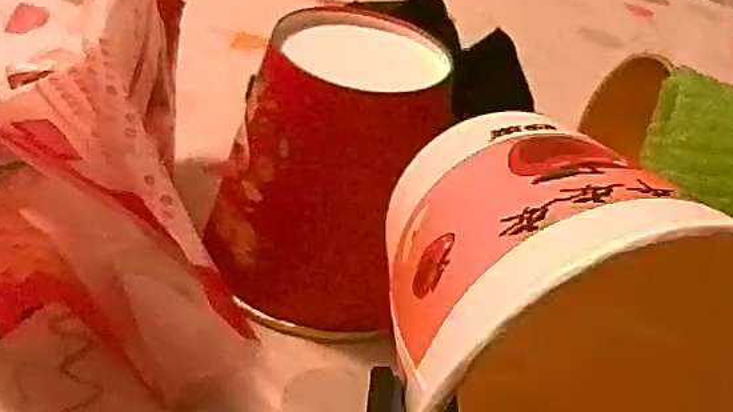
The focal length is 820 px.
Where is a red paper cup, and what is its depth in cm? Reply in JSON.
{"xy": [351, 88], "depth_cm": 20.5}
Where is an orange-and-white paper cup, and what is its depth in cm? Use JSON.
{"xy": [655, 347], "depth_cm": 14.4}
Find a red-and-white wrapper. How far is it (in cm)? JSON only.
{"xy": [47, 203], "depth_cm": 17.6}
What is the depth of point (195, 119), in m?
0.328
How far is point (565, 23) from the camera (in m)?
0.525
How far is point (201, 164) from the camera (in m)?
0.304
